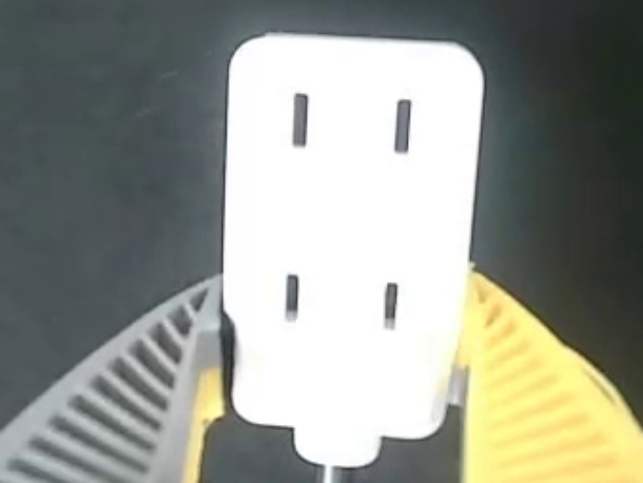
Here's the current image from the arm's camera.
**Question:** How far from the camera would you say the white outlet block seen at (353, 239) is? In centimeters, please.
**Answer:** Around 11.9 centimeters.

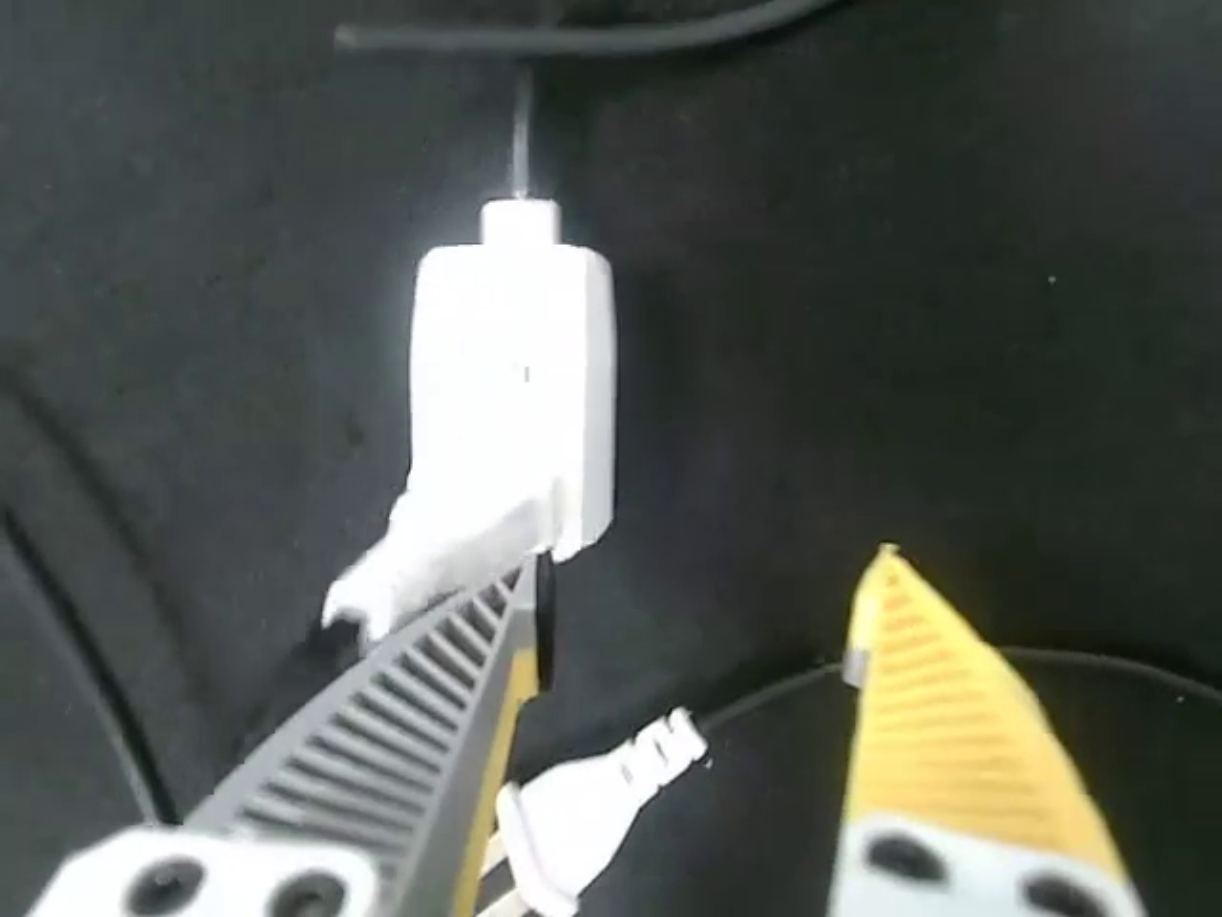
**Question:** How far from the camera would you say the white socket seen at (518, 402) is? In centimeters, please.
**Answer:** Around 13.7 centimeters.

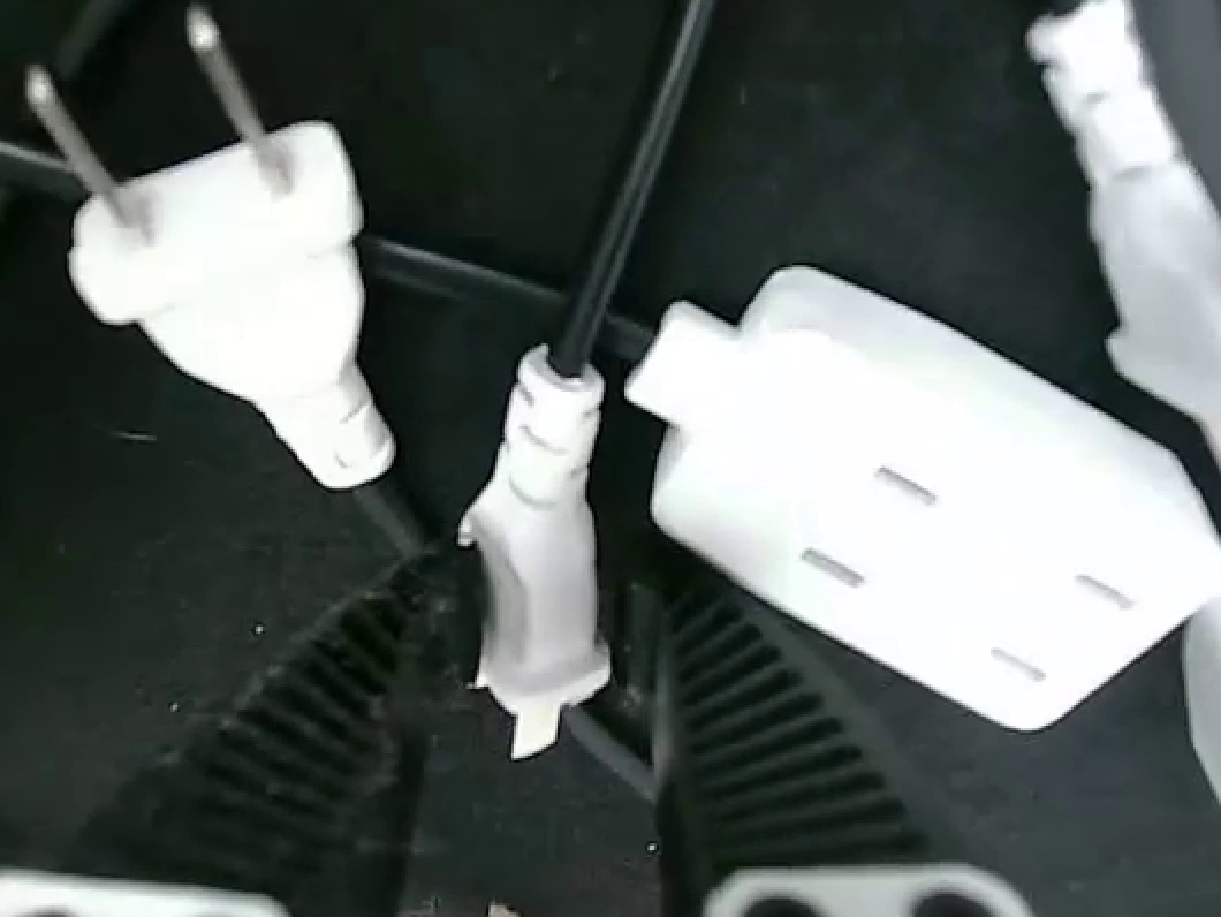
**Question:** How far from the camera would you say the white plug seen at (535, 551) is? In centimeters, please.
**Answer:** Around 11.5 centimeters.

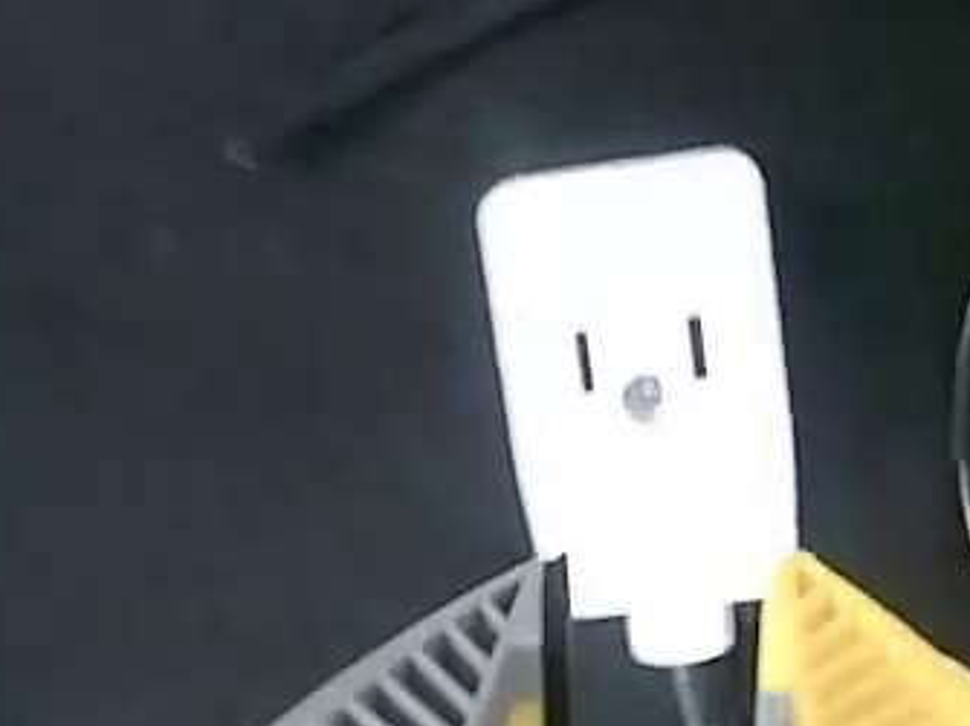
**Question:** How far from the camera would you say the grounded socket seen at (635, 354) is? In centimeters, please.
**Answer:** Around 14.1 centimeters.

